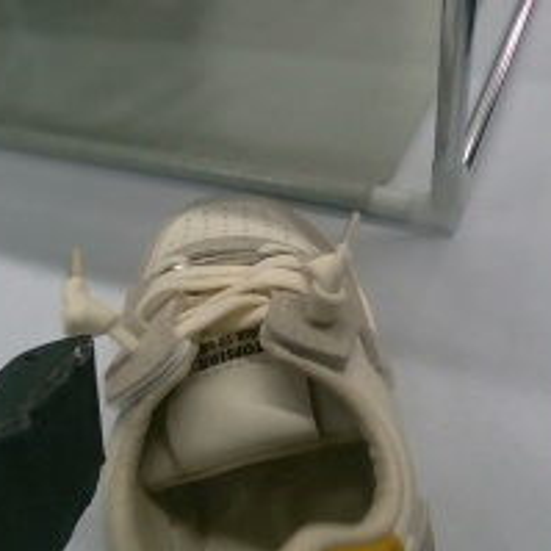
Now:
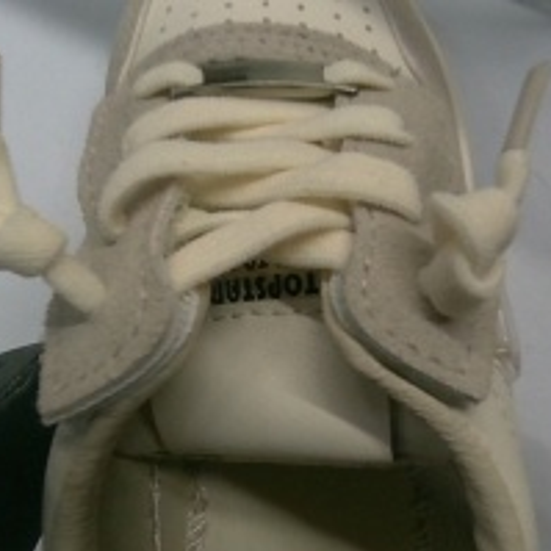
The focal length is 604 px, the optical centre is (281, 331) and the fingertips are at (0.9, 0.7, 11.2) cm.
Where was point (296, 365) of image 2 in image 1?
[253, 385]
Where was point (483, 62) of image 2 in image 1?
[379, 262]
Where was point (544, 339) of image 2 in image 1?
[454, 421]
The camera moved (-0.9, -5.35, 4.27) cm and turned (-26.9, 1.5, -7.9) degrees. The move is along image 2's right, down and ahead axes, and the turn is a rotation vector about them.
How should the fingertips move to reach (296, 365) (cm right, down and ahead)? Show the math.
Same point in image 1: (253, 385)
Lens distortion: small
Without the rotation = (253, 385) rotated by (26.9, -1.5, 7.9) degrees = (247, 84)
Shift in y = 84 − 365 = -281 px
Pixels from centre = 84 − 331 = -247 px
Depth = (focal length × move down − pixels from centre × move ahead) ÷ shift = (604 × (-5.35) − (-247) × 4.27) ÷ (-281) = (-3231.4 − (-1054.69)) ÷ (-281) = -2176.71 ÷ (-281) = 7.7 cm
Right of the camera = (x − centre x) × depth ÷ focal length = (296 − 281) × 7.7 ÷ 604 = 0.2 cm
Down from the camera = (y − centre y) × depth ÷ focal length = (365 − 331) × 7.7 ÷ 604 = 0.4 cm
From the fingertips = (right, down, depth) − fingertips = (0.2, 0.4, 7.7) − (0.9, 0.7, 11.2) = (-0.7, -0.3, -3.5) cm
Between the fingers? maybe
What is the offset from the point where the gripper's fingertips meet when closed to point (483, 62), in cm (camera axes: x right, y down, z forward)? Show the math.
Same point in image 1: (379, 262)
Lens distortion: small
Without the rotation = (379, 262) rotated by (26.9, -1.5, 7.9) degrees = (411, -48)
Shift in y = -48 − 62 = -110 px
Pixels from centre = -48 − 331 = -379 px
Depth = (focal length × move down − pixels from centre × move ahead) ÷ shift = (604 × (-5.35) − (-379) × 4.27) ÷ (-110) = (-3231.4 − (-1618.33)) ÷ (-110) = -1613.07 ÷ (-110) = 14.7 cm
Right of the camera = (x − centre x) × depth ÷ focal length = (483 − 281) × 14.7 ÷ 604 = 4.9 cm
Down from the camera = (y − centre y) × depth ÷ focal length = (62 − 331) × 14.7 ÷ 604 = -6.5 cm
From the fingertips = (right, down, depth) − fingertips = (4.9, -6.5, 14.7) − (0.9, 0.7, 11.2) = (4.0, -7.2, 3.5) cm
Between the fingers? no
